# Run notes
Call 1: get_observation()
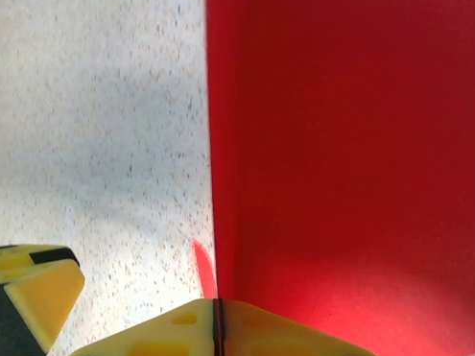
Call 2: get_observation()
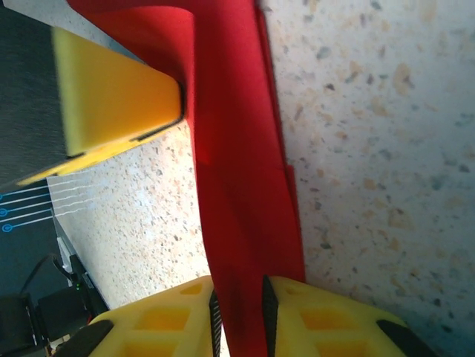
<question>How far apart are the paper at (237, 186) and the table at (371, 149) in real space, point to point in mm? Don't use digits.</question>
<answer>forty-four millimetres</answer>
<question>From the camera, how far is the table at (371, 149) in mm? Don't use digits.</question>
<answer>sixty-five millimetres</answer>
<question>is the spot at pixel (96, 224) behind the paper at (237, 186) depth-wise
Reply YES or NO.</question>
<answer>YES</answer>
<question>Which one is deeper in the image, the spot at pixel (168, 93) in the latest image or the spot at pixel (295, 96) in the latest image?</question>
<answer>the spot at pixel (168, 93) in the latest image</answer>
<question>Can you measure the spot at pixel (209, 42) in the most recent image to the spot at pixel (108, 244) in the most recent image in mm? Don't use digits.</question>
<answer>two hundred sixty-one millimetres</answer>
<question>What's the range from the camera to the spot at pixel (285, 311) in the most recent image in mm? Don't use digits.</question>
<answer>sixty-seven millimetres</answer>
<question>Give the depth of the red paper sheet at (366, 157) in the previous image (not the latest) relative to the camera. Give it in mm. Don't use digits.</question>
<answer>two hundred nine millimetres</answer>
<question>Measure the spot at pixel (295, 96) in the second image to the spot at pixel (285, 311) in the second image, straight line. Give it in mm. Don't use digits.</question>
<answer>fifty-four millimetres</answer>
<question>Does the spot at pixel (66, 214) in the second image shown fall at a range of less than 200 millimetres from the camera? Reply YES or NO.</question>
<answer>NO</answer>
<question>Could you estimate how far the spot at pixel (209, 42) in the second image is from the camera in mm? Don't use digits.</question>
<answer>eighty-nine millimetres</answer>
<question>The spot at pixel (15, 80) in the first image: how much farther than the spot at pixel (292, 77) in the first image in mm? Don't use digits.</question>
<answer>two hundred fifty-four millimetres</answer>
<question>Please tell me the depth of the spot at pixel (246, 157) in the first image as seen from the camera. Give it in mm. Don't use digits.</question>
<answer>two hundred forty-eight millimetres</answer>
